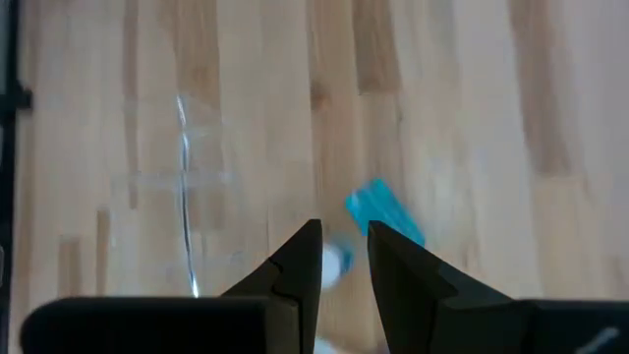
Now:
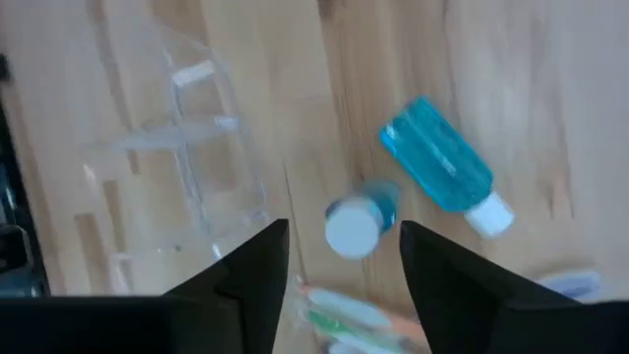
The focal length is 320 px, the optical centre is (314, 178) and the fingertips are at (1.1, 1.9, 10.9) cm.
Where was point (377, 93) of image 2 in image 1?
[347, 171]
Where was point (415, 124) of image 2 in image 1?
[373, 196]
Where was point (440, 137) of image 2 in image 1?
[390, 208]
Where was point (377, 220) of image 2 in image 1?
[340, 262]
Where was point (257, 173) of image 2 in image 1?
[243, 220]
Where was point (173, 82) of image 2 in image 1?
[184, 137]
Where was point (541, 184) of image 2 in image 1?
[459, 251]
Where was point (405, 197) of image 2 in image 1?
[360, 250]
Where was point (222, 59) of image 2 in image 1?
[229, 128]
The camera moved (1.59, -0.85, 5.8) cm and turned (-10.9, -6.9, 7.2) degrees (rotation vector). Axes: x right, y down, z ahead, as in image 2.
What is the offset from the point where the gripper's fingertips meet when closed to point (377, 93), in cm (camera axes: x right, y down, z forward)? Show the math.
In image 1: (347, 171)
Lens distortion: small
Corrected for the turn = (347, 171) rotated by (10.9, 6.9, -7.2) degrees = (383, 102)
Disparity in y = 102 - 93 = 9 px, too small to triangulate
Depth ~ 20.9 cm
Right of the camera = (x - centre x) * depth / focal length = (377 - 314) * 20.9 / 320 = 4.1 cm
Down from the camera = (y - centre y) * depth / focal length = (93 - 178) * 20.9 / 320 = -5.6 cm
From the fingertips = (right, down, depth) - fingertips = (4.1, -5.6, 20.9) - (1.1, 1.9, 10.9) = (3.0, -7.5, 10.0) cm
Would the fingertips close on that exact spot? no
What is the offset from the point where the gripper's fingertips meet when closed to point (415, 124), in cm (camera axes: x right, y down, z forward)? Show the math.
In image 1: (373, 196)
Lens distortion: small
Corrected for the turn = (373, 196) rotated by (10.9, 6.9, -7.2) degrees = (413, 124)
Disparity in x = 413 - 415 = -2 px, too small to triangulate
Depth ~ 19.0 cm
Right of the camera = (x - centre x) * depth / focal length = (415 - 314) * 19.0 / 320 = 6.0 cm
Down from the camera = (y - centre y) * depth / focal length = (124 - 178) * 19.0 / 320 = -3.2 cm
From the fingertips = (right, down, depth) - fingertips = (6.0, -3.2, 19.0) - (1.1, 1.9, 10.9) = (4.9, -5.1, 8.1) cm
Would the fingertips close on that exact spot? no
